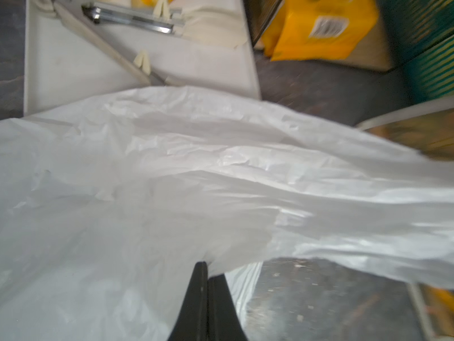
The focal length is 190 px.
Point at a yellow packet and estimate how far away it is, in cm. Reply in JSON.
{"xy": [314, 29], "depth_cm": 24.5}
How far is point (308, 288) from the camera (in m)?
0.244
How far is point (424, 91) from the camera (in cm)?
36.1
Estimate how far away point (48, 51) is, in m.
0.215
